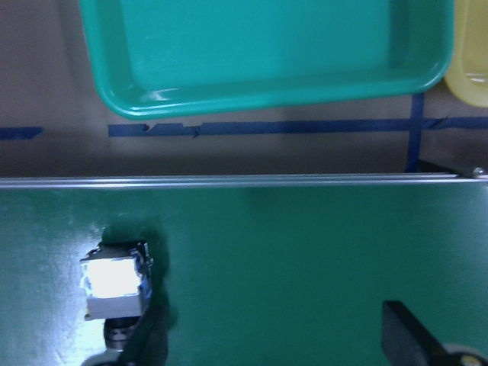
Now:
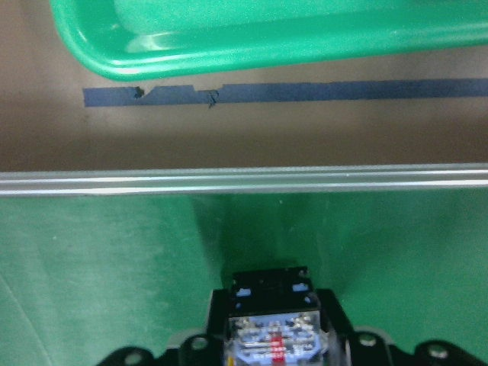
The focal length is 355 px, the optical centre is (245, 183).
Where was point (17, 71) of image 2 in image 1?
[64, 112]
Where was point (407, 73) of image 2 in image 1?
[327, 116]
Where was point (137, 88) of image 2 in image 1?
[144, 125]
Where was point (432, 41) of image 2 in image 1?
[332, 96]
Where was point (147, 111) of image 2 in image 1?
[151, 140]
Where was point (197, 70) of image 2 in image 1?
[185, 113]
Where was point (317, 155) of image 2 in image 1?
[269, 171]
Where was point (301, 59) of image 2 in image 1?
[250, 107]
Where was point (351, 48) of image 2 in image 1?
[281, 100]
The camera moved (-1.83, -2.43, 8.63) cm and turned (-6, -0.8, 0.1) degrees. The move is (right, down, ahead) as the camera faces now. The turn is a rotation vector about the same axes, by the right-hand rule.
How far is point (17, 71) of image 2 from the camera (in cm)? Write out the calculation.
Same point in image 1: (64, 112)
Lens distortion: small
Corrected for the turn = (64, 112) rotated by (6, 0.8, -0.1) degrees = (65, 73)
Parallax in x = 65 - 17 = 48 px
Pixels from centre = 65 - 245 = -180 px
Depth = (focal length * move right - pixels from centre * move ahead) / parallax = (355 * (-1.83) - (-180) * 8.63) / 48 = (-649.65 - (-1553.4)) / 48 = 903.75 / 48 = 18.8 cm
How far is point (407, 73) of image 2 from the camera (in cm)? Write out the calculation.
Same point in image 1: (327, 116)
Lens distortion: small
Corrected for the turn = (327, 116) rotated by (6, 0.8, -0.1) degrees = (334, 76)
Parallax in x = 334 - 407 = -73 px
Pixels from centre = 334 - 245 = 89 px
Depth = (focal length * move right - pixels from centre * move ahead) / parallax = (355 * (-1.83) - 89 * 8.63) / (-73) = (-649.65 - 768.07) / (-73) = -1417.72 / (-73) = 19.4 cm
